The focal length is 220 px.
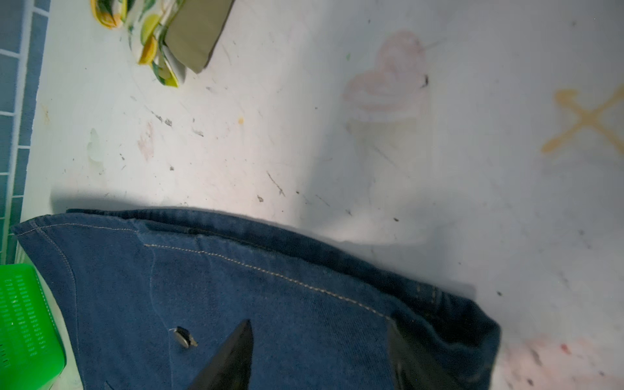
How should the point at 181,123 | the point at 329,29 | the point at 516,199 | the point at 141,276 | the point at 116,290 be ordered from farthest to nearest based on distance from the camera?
1. the point at 116,290
2. the point at 141,276
3. the point at 181,123
4. the point at 329,29
5. the point at 516,199

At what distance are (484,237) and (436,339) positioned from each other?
0.043 metres

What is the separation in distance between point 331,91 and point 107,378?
0.389 meters

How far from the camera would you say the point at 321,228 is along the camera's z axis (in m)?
0.118

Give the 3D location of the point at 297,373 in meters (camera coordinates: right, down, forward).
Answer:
(-0.009, 0.093, 0.126)

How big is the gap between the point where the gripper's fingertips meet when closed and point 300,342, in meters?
0.037

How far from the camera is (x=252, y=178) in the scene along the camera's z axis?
5.36 inches

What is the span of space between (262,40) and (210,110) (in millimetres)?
55

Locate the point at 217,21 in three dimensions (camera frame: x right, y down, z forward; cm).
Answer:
(-5.6, -9.8, 12.9)

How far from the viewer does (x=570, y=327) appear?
0.254 feet

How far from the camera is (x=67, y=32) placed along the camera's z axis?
232 millimetres

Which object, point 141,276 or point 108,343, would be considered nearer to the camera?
point 141,276

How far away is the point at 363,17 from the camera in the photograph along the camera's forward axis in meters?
0.097

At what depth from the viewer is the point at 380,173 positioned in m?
0.101

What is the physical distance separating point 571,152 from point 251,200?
0.142m

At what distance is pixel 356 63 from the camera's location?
0.101 m

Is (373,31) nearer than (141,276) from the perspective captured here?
Yes

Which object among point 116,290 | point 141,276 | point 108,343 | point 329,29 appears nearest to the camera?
point 329,29

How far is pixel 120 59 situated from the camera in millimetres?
191

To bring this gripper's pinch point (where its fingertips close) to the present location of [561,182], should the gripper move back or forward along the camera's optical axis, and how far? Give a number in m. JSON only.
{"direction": "back", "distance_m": 0.021}

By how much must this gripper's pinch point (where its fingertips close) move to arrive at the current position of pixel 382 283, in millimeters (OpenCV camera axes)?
(33, -13, 10)

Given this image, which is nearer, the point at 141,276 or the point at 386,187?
the point at 386,187

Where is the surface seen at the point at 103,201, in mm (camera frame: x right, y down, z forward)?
(-228, 1, 237)

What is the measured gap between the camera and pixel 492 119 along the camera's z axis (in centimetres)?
8.1

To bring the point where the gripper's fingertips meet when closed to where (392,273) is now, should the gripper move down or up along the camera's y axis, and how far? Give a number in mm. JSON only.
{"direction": "up", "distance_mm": 18}

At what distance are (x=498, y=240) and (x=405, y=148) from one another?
1.91 inches

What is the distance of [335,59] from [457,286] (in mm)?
109
